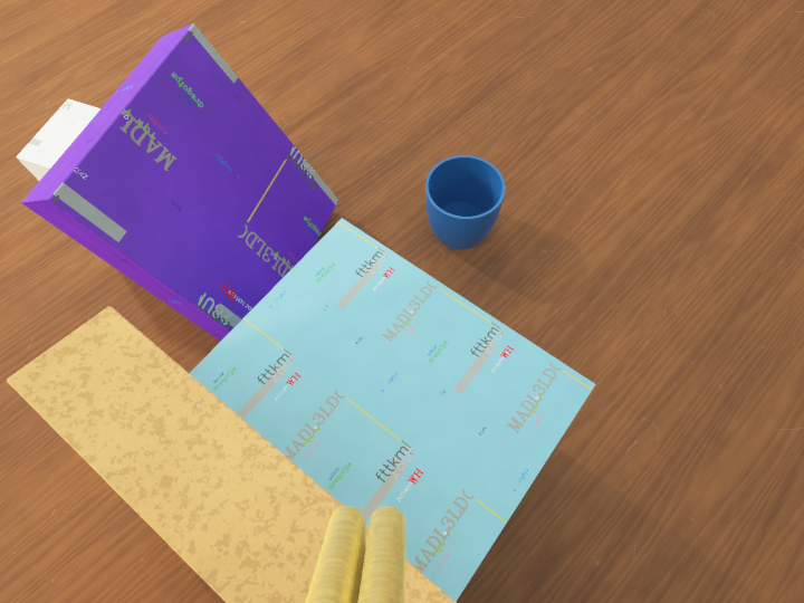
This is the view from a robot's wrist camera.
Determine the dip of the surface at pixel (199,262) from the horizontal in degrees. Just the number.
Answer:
61
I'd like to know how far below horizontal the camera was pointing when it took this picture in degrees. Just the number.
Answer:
64
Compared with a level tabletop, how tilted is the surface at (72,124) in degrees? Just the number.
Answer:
0
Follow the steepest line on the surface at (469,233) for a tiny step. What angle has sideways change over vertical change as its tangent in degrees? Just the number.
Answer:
4
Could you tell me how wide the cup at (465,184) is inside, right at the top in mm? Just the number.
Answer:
44
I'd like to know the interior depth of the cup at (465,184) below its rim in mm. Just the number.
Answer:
39
